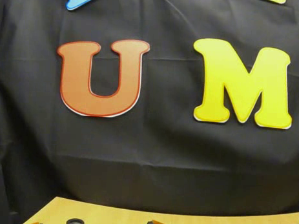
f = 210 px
The scene depth at point 54,205 is 527 mm.
The estimated depth of point 23,142 from the camera is 596 mm.
The scene depth at point 173,151 is 596 mm.
From the viewpoint of this photo, point 92,151 is 604 mm away.
The segment joining point 54,205 and point 171,141 has a length of 425 mm.
